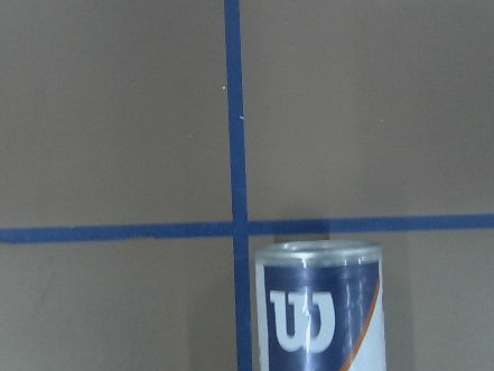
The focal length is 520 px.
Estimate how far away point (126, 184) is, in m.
0.33
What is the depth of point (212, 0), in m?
0.34
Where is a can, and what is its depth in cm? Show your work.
Location: (318, 288)
Endpoints: (260, 365), (384, 359)
Apparent span = sqrt((384 - 260)**2 + (365 - 359)**2) = 124 px
Physical span ~ 6.7 cm
Depth = focal length * physical span / apparent span = 520 * 6.7 / 124 = 28.1 cm
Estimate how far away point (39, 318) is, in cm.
32.3
